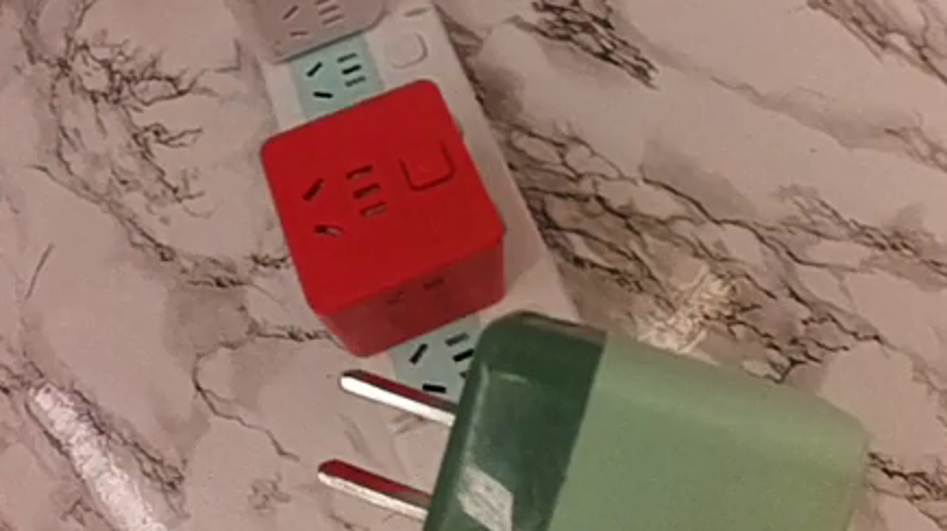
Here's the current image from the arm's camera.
Tell me the width of the red socket block in the real world.

Roughly 5.8 centimetres.

how far away is the red socket block at pixel column 390, row 218 from the plug at pixel column 636, row 510

Roughly 14.7 centimetres in a straight line.

hey which is further back, the red socket block or the plug at pixel column 636, row 510

The farther one is the red socket block.

